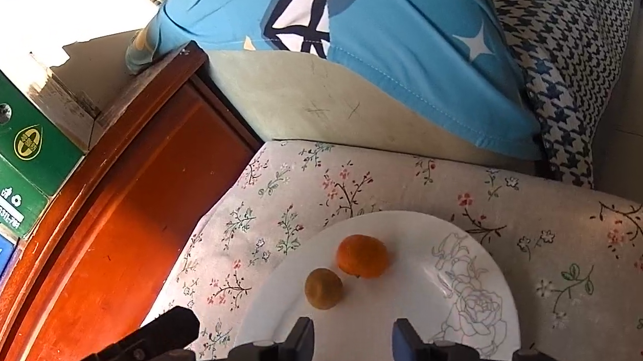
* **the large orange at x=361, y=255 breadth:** 3.5 cm.
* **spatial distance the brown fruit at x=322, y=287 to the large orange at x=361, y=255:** 3.4 cm.
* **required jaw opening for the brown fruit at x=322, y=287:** 2.6 cm.
